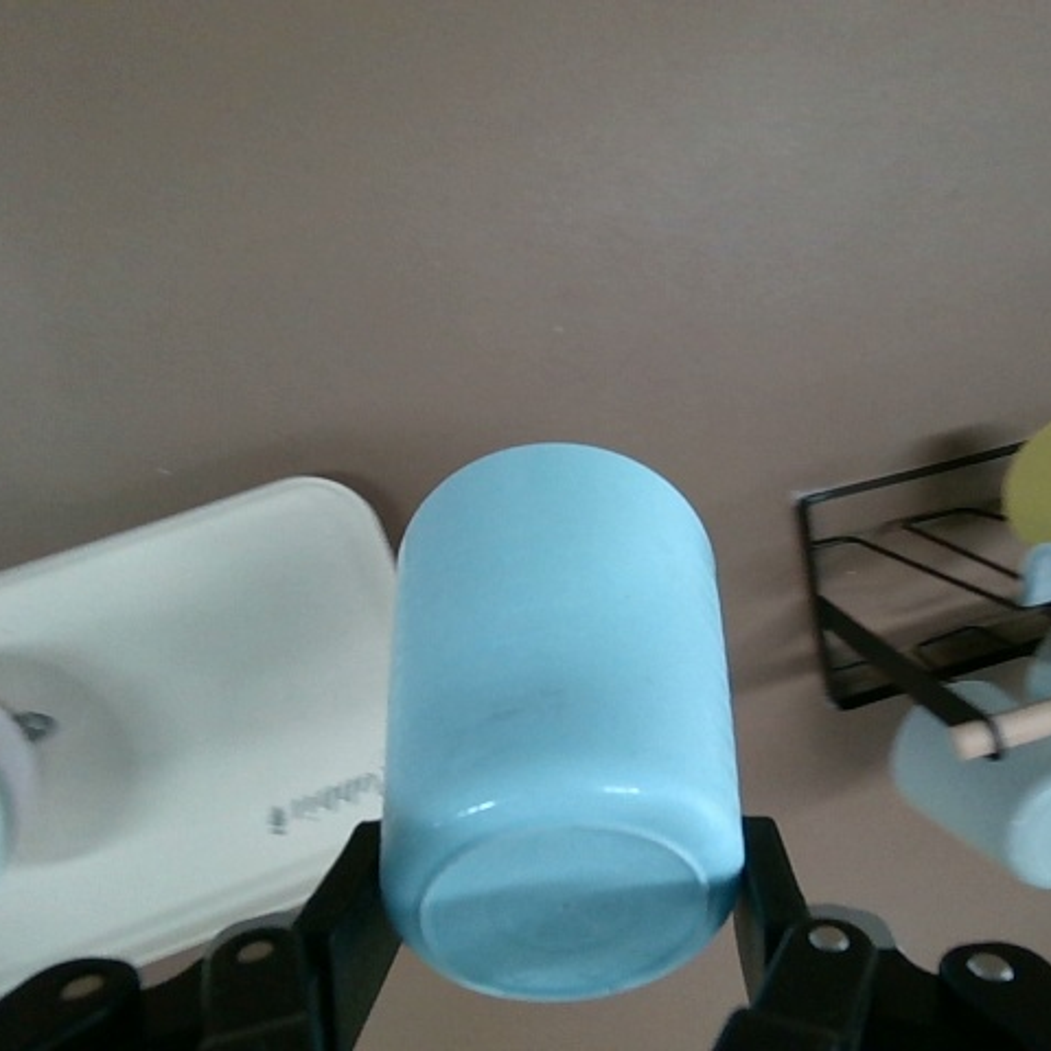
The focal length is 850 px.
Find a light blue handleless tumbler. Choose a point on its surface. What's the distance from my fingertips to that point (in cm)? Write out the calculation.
Where the fingertips would meet: at (568, 855), depth ~ 16.4 cm
Light blue handleless tumbler: at (563, 811), depth ~ 11.5 cm
Ahead = object depth - fingertip depth = 11.5 - 16.4 = -4.9 cm
Right of the fingertips ~ 0.2 cm
Down from the fingertips ~ -2.5 cm
Total distance = sqrt(ahead**2 + right**2 + down**2) = sqrt((-4.9)**2 + 0.2**2 + (-2.5)**2) = 5.5 cm
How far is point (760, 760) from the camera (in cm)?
51.1
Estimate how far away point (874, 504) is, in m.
0.48
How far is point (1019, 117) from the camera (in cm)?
45.1
